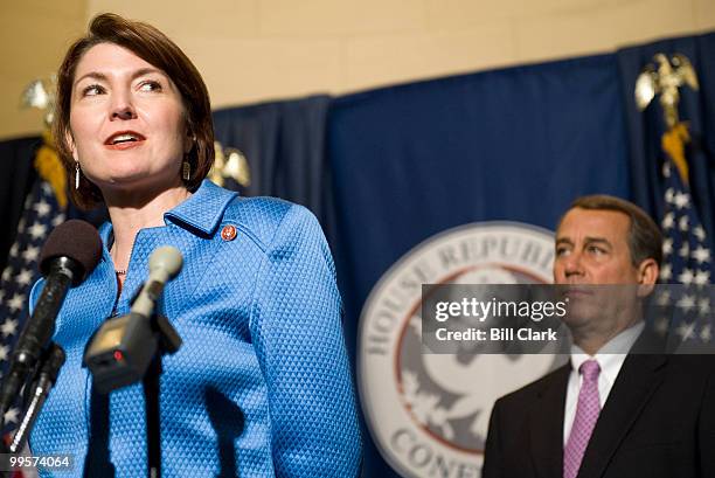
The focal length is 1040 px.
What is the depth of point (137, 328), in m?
1.12
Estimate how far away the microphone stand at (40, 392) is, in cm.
122.6
